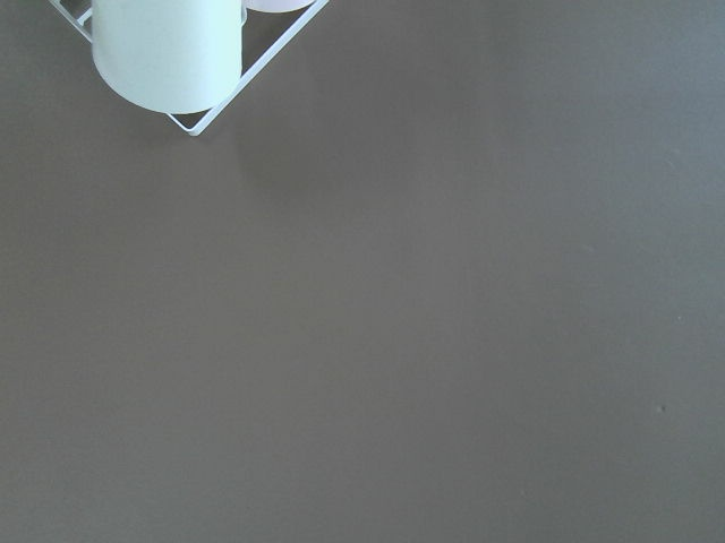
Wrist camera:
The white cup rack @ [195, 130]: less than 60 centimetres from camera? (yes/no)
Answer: yes
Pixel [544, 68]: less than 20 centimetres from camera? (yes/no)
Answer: no
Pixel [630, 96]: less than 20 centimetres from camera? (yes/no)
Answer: no
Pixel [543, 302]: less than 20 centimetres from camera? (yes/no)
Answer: no
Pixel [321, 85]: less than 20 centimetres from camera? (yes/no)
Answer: no
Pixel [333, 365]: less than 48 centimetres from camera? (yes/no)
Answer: yes
